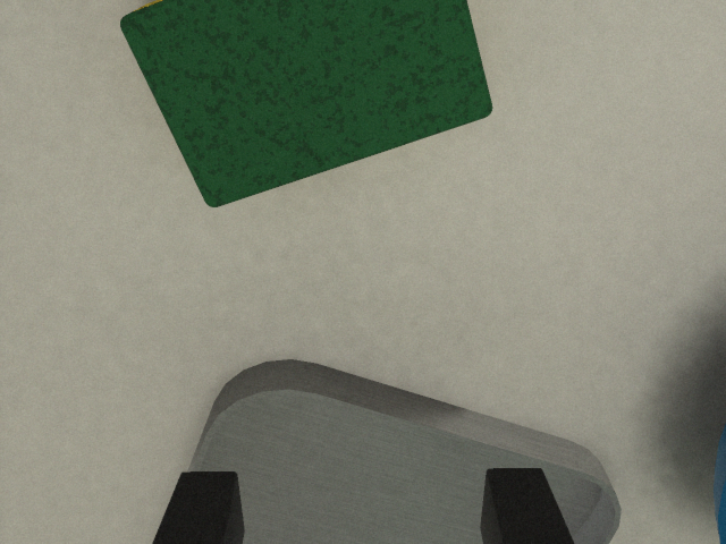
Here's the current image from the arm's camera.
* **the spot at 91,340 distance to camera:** 10 inches
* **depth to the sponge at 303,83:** 8 inches
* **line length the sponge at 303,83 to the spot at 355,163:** 2 inches
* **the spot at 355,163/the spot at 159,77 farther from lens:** The spot at 355,163
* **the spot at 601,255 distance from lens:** 10 inches
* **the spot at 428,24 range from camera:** 7 inches
